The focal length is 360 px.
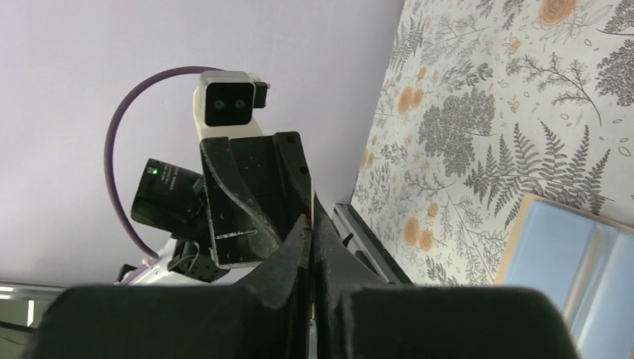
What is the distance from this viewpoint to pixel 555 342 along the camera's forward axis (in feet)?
0.099

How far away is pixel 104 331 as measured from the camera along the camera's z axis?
1.21 inches

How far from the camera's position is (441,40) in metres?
0.503

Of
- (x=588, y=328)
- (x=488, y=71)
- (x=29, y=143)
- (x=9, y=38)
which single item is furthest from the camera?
(x=29, y=143)

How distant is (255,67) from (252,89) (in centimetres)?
45.0

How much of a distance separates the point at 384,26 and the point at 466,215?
0.506 metres

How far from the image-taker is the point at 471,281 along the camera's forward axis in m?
0.364

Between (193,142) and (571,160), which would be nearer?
(571,160)

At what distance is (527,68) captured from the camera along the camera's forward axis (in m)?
0.339

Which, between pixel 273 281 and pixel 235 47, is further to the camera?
pixel 235 47

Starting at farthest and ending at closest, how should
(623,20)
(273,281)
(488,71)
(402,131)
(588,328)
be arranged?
(402,131) → (488,71) → (623,20) → (588,328) → (273,281)

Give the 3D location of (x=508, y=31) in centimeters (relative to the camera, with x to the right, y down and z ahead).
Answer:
(20.2, -15.6, 37.4)

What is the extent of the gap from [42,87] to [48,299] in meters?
0.437

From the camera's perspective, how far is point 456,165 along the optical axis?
421mm

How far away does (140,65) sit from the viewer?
0.678 metres

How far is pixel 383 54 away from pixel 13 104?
2.367 ft

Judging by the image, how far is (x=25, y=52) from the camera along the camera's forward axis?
0.632 metres

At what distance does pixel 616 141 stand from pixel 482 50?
20.3 cm

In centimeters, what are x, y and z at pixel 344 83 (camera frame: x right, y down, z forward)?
(5.8, -20.4, 76.5)

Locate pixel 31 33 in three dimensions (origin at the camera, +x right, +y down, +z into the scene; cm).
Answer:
(-50.6, -25.9, 62.5)

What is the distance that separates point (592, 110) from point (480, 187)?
12.8 centimetres

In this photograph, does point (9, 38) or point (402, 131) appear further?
point (9, 38)

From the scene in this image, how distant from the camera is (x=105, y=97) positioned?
680 mm
